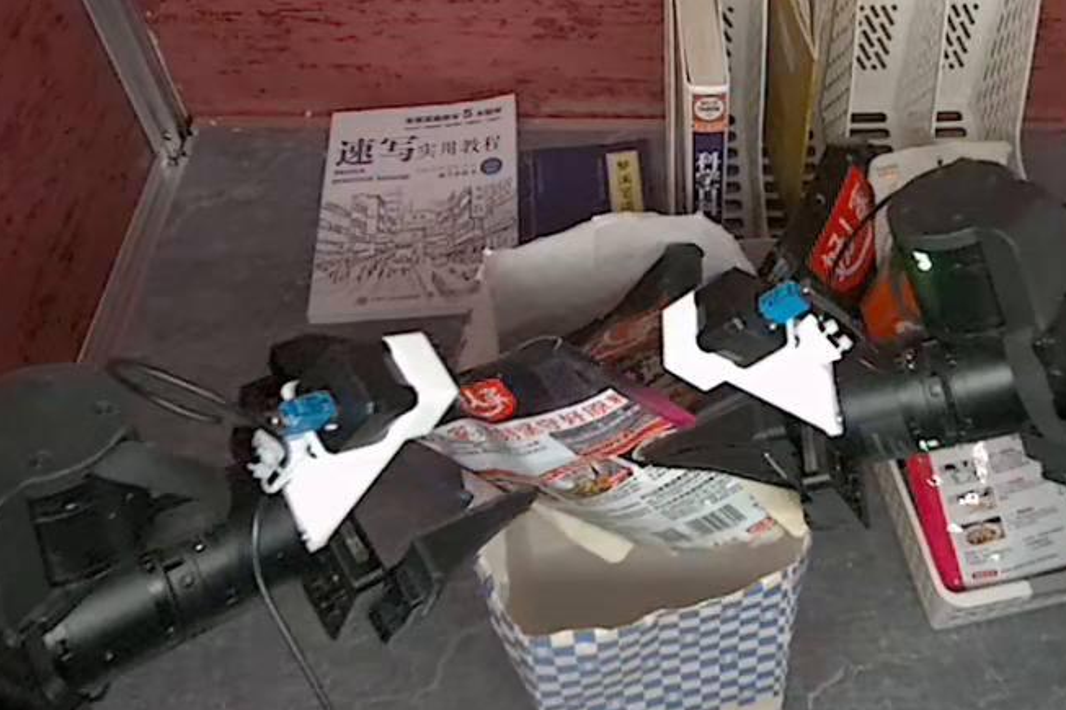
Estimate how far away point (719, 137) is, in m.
0.96
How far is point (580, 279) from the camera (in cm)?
80.9
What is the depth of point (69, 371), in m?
0.41
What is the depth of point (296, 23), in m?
1.18
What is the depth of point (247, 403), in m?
0.50
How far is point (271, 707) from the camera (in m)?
0.86
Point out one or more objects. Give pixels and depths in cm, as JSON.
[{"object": "brown folders in organizer", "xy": [808, 30], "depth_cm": 98.6}]
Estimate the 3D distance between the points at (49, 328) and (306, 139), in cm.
30.6
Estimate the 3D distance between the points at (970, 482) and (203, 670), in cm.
58.6
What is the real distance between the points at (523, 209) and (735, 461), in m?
0.64
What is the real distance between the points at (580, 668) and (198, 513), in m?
0.26
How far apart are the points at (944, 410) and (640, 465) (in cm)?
16.2
